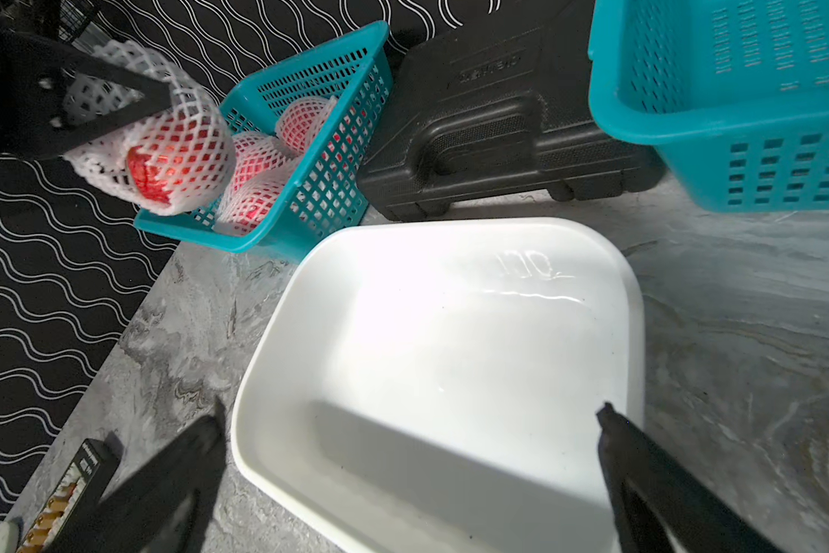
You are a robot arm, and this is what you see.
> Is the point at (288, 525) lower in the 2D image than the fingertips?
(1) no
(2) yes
2
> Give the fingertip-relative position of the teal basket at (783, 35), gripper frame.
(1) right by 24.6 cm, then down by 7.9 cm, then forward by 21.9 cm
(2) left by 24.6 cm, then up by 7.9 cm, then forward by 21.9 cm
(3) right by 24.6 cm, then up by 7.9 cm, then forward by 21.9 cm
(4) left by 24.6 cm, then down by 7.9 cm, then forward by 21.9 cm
3
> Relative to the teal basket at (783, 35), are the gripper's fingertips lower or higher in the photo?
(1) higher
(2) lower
2
